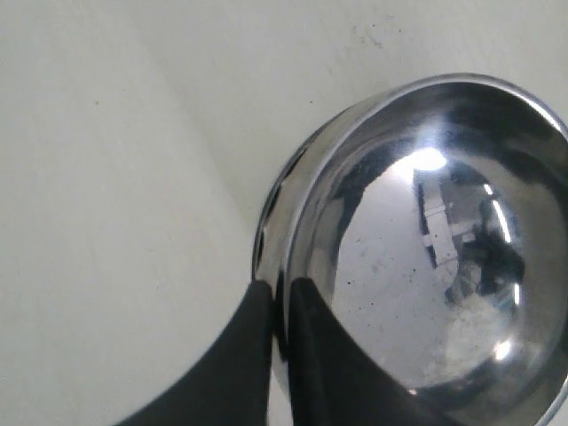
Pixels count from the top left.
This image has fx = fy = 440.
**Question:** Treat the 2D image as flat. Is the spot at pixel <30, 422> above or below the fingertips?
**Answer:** Below.

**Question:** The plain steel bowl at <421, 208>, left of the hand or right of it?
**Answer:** Right.

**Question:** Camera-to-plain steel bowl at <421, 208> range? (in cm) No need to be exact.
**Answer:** 18 cm.

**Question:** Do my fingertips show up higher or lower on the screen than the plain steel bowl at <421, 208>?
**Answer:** Lower.

